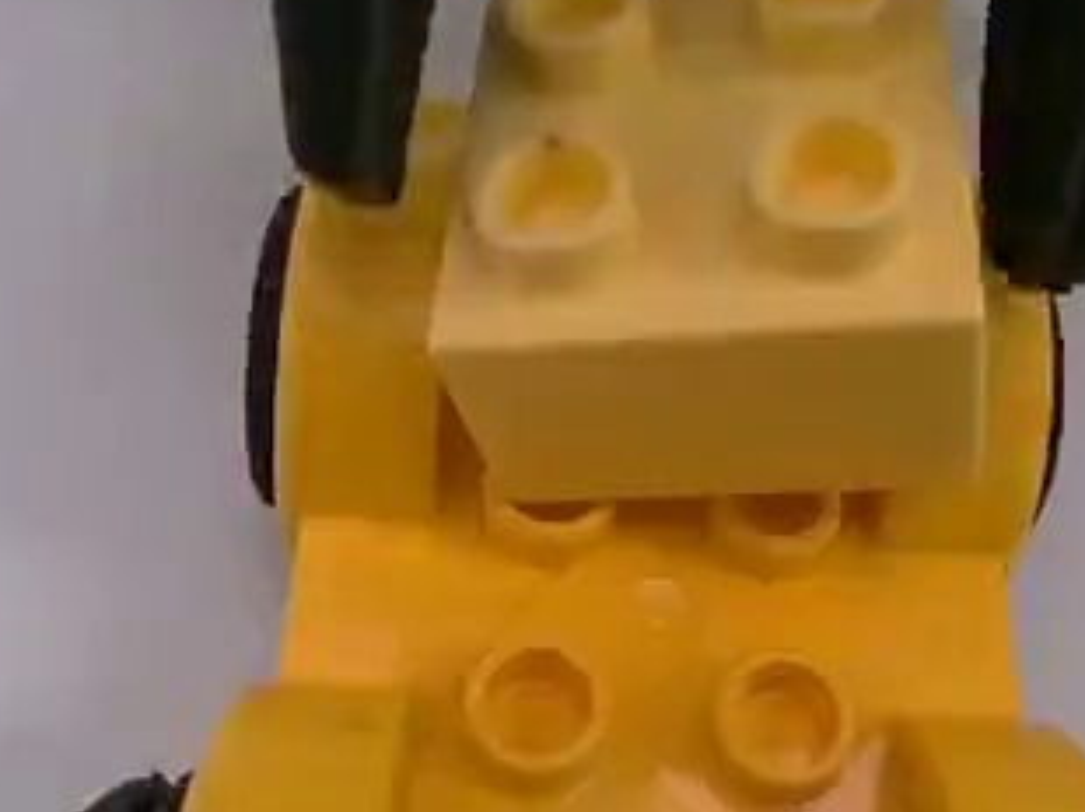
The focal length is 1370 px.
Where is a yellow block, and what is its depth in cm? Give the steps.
Location: (712, 271)
Edges: (448, 235), (976, 198)
Apparent size = √((976 − 448)² + (235 − 198)²) = 529 px
Actual size ≈ 3.2 cm
Depth = focal length × actual size ÷ apparent size = 1370 × 3.2 ÷ 529 = 8.3 cm
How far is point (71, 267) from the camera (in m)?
0.129
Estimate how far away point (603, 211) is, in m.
0.081
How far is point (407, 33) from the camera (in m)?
0.082
